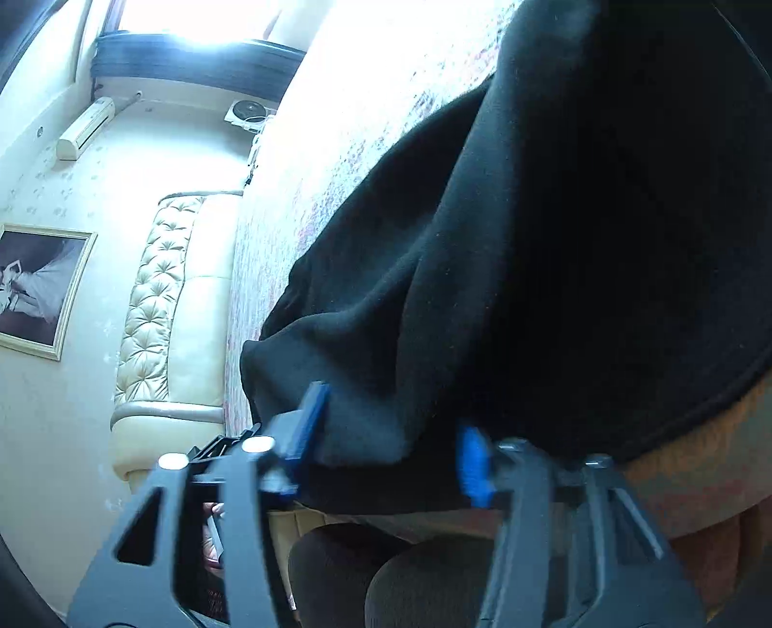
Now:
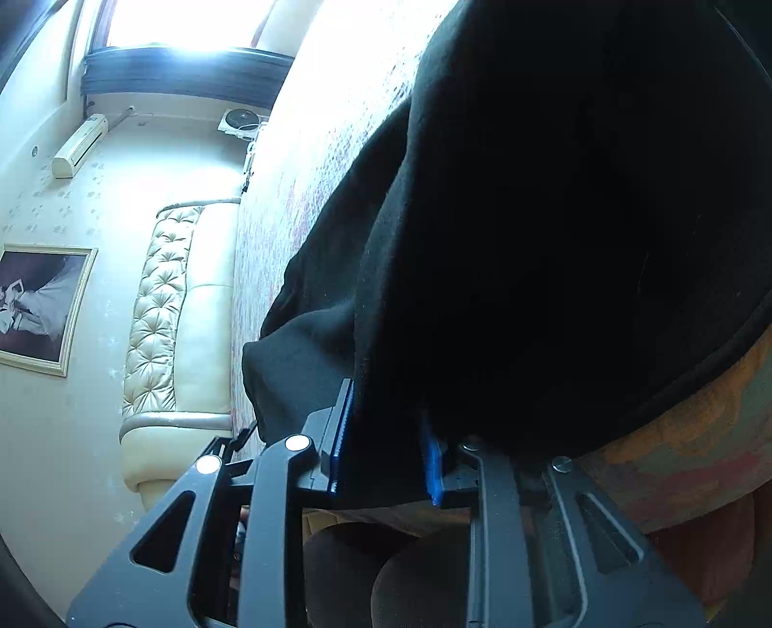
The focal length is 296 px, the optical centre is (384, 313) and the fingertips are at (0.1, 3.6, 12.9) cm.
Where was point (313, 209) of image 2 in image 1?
[321, 211]
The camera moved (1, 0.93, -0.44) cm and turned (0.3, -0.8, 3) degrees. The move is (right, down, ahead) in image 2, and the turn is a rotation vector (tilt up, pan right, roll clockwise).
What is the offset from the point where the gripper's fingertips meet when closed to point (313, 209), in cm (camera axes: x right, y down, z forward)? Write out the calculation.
Match in image 1: (321, 211)
Lens distortion: small
Without the rotation = (321, 211) rotated by (-0.3, 0.8, -3) degrees = (320, 216)
Disparity in x = 320 - 313 = 7 px, too small to triangulate
Depth ≈ 32.9 cm
Right of the camera ≈ -8.5 cm
Down from the camera ≈ -12.3 cm
From the fingertips = (right, down, depth) - fingertips = (-8.5, -12.3, 32.9) - (0.1, 3.6, 12.9) = (-8.6, -15.9, 20.0) cm
Between the fingers? no
